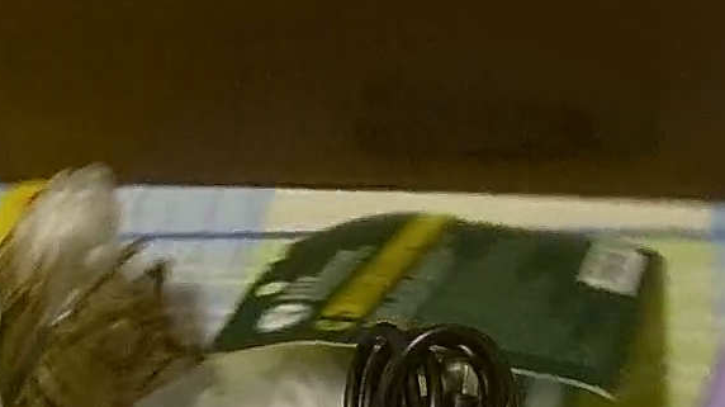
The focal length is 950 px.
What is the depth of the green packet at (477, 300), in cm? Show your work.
Physical size ≈ 11.0 cm
Edge pixels: (260, 275), (641, 319)
Size in the image = √((641 − 260)² + (319 − 275)²) = 384 px
Depth = focal length × physical size / size in the image = 950 × 11.0 / 384 = 27.2 cm
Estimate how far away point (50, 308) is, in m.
0.243
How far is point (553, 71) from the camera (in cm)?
26.8
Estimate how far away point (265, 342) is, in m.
0.241
